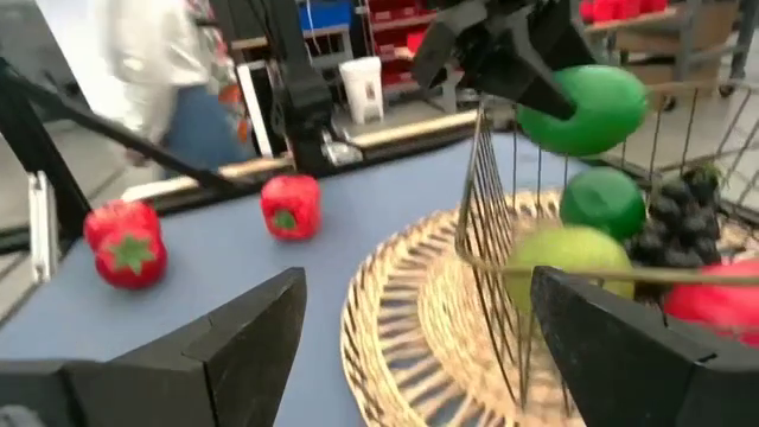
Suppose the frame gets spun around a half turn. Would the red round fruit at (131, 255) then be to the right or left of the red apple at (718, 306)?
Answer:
right
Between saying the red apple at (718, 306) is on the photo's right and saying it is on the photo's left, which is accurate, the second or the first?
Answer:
the first
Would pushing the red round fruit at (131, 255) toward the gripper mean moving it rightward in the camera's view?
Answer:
yes
